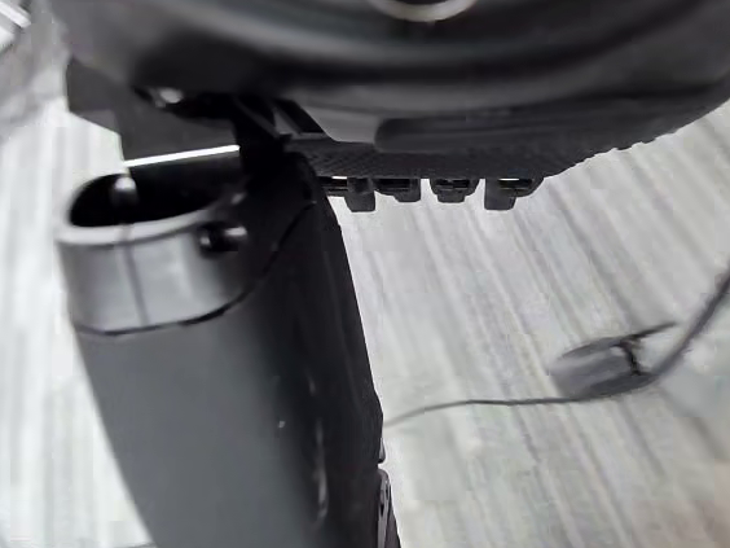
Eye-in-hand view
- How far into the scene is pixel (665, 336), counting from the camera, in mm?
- Approx. 507 millimetres.
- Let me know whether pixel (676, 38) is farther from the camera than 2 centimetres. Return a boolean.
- True
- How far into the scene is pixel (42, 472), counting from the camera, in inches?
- Approx. 32.3 inches.
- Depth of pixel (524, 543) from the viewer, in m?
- Approx. 0.513 metres.
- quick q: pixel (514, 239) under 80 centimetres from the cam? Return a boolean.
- True
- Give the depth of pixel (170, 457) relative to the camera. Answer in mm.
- Approx. 53 millimetres.
